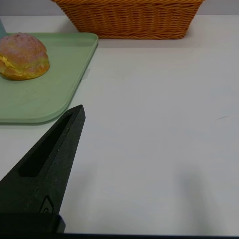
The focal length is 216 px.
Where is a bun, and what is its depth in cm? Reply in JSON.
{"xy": [21, 56], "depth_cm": 30.7}
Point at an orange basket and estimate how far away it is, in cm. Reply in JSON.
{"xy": [129, 20], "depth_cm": 41.5}
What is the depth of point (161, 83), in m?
0.325
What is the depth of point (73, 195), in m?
0.193
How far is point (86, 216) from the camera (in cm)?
17.9
